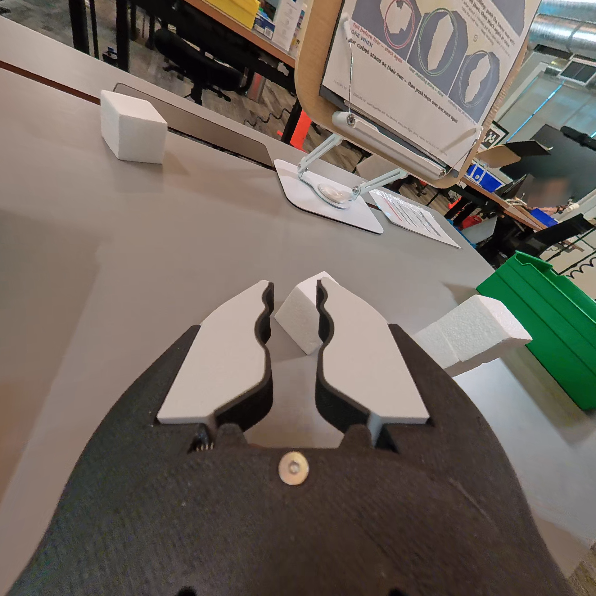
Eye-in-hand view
**Question:** How far is the printed sheet seen at (403, 80) from me, looking through this camera? (in mm)
**Answer:** 321 millimetres

**Question:** Does the white foam cube seen at (298, 319) lie beyond 100 millimetres of the camera?
**Answer:** yes

**Question:** closer to camera: the grey table seen at (161, 241) or point (421, 92)?
**Answer:** the grey table seen at (161, 241)

**Question:** The white foam cube seen at (298, 319) from the grey table seen at (161, 241), distance? (in mm)
**Answer:** 149 millimetres

**Question:** how far away is point (202, 336) from the printed sheet seen at (403, 80)
(in mm)
**Answer:** 411 millimetres

**Question:** What is the depth value of point (568, 4)? (in mm)
**Answer:** 3672 millimetres

**Question:** At what distance from the camera does point (430, 106) appear? (in mm)
**Answer:** 351 millimetres

**Question:** Which has the larger distance to the camera, point (1, 346) or point (202, 336)?
**Answer:** point (1, 346)

